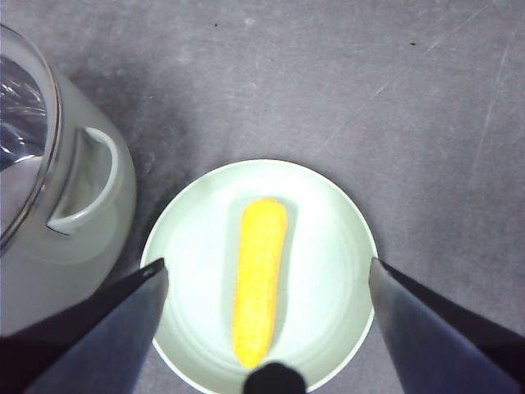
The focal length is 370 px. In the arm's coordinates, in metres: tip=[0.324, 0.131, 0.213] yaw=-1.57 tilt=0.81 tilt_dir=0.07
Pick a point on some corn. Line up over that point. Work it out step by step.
Corn: pixel (263, 226)
Going straight down, the gripper lands at: (283, 326)
Offset right in the picture ≈ -0.014 m
Offset up in the picture ≈ 0.075 m
Picture right, in the arm's axes = (cos(yaw), sin(yaw)) = (cos(-1.57), sin(-1.57)) = (0.001, -1.000)
Picture up, in the arm's axes = (-sin(yaw), cos(yaw)) = (1.000, 0.001)
Move = offset right × picture right + offset up × picture up = -0.014 × (0.001, -1.000) + 0.075 × (1.000, 0.001) = (0.075, 0.014) m
Goal = tip + move = (0.324, 0.131) + (0.075, 0.014) = (0.399, 0.145) m
Length of the move = √(0.075² + 0.014²) = 0.076 m
Lined up before the move (within 0.02 m)? 0.076 ≥ 0.02, so no
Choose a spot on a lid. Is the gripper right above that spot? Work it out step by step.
Lid: pixel (28, 93)
Going straight down, the gripper lands at: (283, 326)
Offset right in the picture ≈ -0.219 m
Offset up in the picture ≈ 0.185 m
Picture right, in the arm's axes = (cos(yaw), sin(yaw)) = (cos(-1.57), sin(-1.57)) = (0.001, -1.000)
Picture up, in the arm's axes = (-sin(yaw), cos(yaw)) = (1.000, 0.001)
Move = offset right × picture right + offset up × picture up = -0.219 × (0.001, -1.000) + 0.185 × (1.000, 0.001) = (0.185, 0.219) m
Goal = tip + move = (0.324, 0.131) + (0.185, 0.219) = (0.509, 0.350) m
Length of the move = √(0.185² + 0.219²) = 0.287 m
Lined up (within 0.02 m)? 0.287 ≥ 0.02, so no
